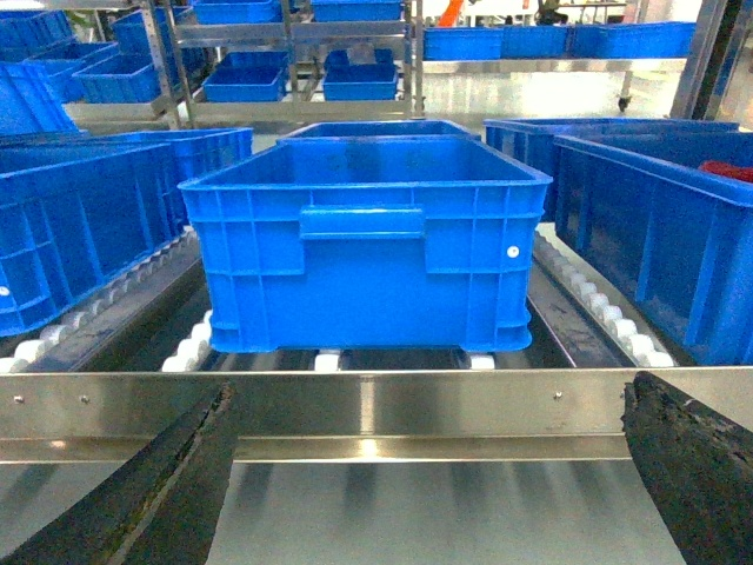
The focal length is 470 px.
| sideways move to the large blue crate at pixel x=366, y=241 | Left by 3 centimeters |
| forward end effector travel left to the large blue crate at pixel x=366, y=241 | 29 centimeters |
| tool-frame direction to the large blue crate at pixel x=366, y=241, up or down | Down |
